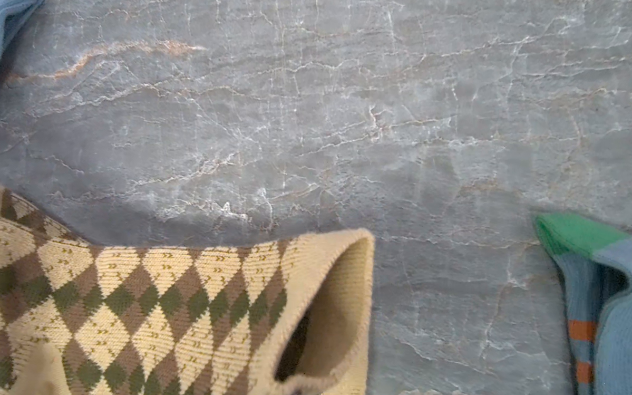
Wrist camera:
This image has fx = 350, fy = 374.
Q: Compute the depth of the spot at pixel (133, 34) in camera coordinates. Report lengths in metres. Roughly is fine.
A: About 0.26 metres.
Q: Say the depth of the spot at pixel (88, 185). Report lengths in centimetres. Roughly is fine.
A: About 23 centimetres.
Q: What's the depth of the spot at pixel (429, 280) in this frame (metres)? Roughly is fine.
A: About 0.22 metres.
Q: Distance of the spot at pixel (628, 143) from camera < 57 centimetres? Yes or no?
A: Yes.
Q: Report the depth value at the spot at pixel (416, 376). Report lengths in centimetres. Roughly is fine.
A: About 20 centimetres.
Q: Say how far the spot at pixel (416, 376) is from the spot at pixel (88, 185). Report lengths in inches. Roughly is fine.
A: About 10 inches.
